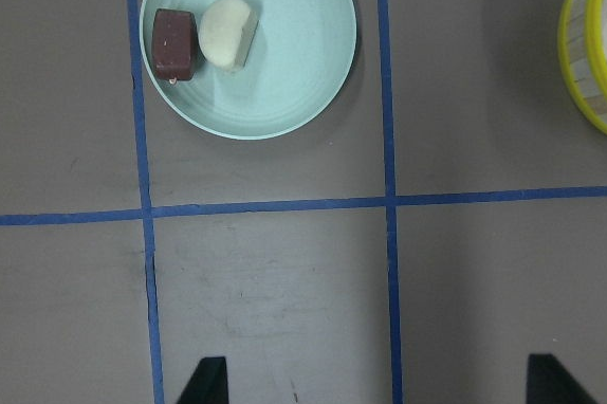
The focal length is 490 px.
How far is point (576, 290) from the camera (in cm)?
48.5
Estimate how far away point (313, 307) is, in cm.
48.8
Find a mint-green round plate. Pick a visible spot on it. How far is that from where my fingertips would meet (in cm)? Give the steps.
Where the fingertips would meet: at (373, 366), depth ≈ 16.0 cm
Mint-green round plate: at (294, 73), depth ≈ 47.2 cm
Ahead = object depth − fingertip depth = 47.2 − 16.0 = 31.2 cm
Right of the fingertips ≈ -5.4 cm
Down from the fingertips ≈ -16.9 cm
Distance = √(ahead² + right² + down²) = √(31.2² + (-5.4)² + (-16.9)²) = 35.9 cm
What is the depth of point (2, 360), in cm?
49.2
